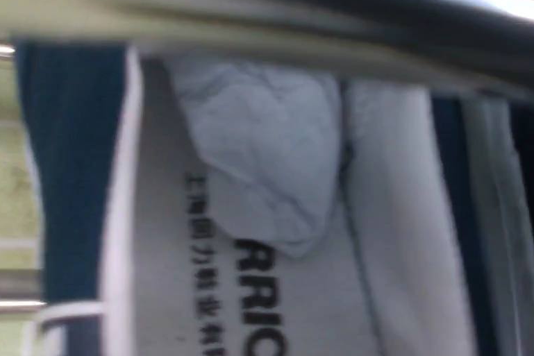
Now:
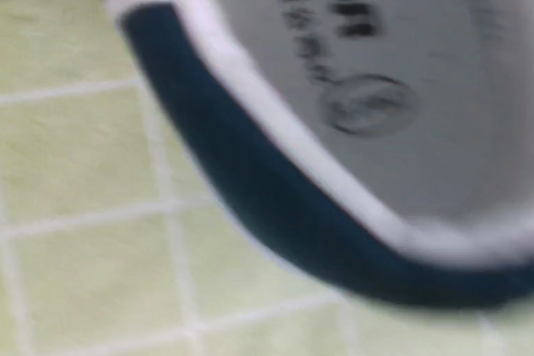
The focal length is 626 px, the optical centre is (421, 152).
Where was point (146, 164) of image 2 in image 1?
out of view
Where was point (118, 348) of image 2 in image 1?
out of view
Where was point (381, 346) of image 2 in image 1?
out of view
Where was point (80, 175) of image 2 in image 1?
out of view
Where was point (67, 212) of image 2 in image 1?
out of view
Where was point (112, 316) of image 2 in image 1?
out of view
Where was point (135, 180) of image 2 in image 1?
out of view
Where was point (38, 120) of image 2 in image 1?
out of view
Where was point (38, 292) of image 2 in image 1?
out of view
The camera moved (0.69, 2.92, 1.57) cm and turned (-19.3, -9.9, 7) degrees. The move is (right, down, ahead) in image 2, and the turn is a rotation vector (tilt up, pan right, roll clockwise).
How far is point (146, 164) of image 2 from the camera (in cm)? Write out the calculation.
Same point in image 1: out of view, so can't triangulate
Depth ≈ 20.0 cm
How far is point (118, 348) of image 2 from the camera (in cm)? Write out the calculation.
Same point in image 1: out of view, so can't triangulate
Depth ≈ 19.5 cm
